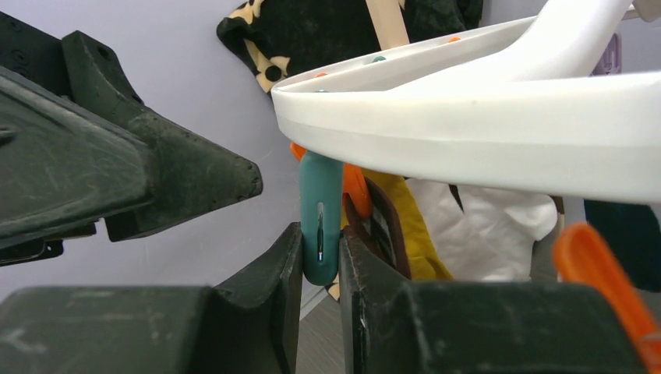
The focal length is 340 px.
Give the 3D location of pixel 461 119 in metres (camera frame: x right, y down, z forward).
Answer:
(0.027, -0.014, 0.067)

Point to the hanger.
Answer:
(483,132)

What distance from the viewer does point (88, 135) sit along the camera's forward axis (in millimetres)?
76

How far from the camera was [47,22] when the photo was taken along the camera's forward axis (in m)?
0.45

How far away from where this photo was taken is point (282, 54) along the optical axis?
1.830ft

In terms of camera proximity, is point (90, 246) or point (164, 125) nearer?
point (164, 125)

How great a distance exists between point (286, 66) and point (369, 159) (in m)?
0.52

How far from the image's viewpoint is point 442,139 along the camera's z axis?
0.07m

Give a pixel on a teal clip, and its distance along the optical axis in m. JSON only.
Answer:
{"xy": [319, 195], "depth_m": 0.116}

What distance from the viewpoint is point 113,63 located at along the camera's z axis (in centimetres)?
15.8

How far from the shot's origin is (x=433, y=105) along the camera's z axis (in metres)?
0.07

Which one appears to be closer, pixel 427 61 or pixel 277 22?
pixel 427 61

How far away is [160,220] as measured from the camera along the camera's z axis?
13.6 centimetres

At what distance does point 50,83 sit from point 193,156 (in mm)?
72

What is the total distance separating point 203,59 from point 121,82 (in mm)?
469

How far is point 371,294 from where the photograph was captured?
7.3cm

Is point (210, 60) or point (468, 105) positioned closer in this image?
point (468, 105)

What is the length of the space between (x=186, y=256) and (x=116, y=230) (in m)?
0.51

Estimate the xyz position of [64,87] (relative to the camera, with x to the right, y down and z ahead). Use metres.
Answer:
(-0.115, -0.045, 0.146)
